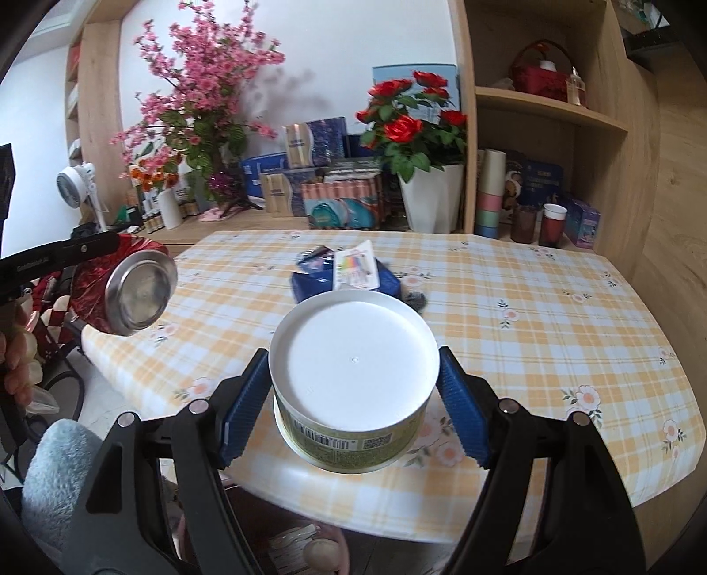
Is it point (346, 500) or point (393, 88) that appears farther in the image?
point (393, 88)

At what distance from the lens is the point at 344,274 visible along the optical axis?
43.7 cm

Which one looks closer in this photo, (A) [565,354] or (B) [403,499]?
(B) [403,499]

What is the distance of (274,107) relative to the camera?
92.6 cm

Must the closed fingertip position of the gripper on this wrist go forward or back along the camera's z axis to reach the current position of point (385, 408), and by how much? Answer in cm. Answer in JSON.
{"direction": "back", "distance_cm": 3.7}

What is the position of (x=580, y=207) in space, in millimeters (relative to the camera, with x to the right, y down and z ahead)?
(632, -213, 543)

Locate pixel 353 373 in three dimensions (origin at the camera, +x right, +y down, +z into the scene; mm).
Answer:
(0, 35, 104)

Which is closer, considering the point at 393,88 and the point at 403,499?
the point at 403,499

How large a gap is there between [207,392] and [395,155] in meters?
0.564

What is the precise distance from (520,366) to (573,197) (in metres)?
0.717

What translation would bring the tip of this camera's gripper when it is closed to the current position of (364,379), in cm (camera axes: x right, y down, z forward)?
(0.3, 0.1, -2.7)

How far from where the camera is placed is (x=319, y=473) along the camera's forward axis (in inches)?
8.00

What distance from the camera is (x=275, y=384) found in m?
0.099

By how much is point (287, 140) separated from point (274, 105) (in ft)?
0.970

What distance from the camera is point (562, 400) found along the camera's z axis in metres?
0.222

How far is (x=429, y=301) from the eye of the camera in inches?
16.06

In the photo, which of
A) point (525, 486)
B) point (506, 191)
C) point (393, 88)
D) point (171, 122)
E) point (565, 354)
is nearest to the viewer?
point (525, 486)

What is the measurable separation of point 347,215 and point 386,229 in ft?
0.411

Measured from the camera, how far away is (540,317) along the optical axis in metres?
0.344

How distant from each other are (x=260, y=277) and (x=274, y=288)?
0.063m

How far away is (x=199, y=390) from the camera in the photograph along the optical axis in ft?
0.940

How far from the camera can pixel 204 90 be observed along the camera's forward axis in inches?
20.76

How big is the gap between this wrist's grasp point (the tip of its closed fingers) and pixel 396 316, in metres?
0.029

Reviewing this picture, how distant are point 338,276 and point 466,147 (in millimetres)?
409

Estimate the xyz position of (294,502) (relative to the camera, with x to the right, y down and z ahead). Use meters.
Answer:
(-0.055, 0.201, 0.186)

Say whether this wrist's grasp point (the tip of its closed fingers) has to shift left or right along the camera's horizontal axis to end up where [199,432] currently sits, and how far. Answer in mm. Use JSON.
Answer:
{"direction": "left", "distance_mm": 44}

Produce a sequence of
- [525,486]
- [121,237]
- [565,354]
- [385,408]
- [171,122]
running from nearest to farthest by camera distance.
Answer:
1. [525,486]
2. [385,408]
3. [121,237]
4. [565,354]
5. [171,122]
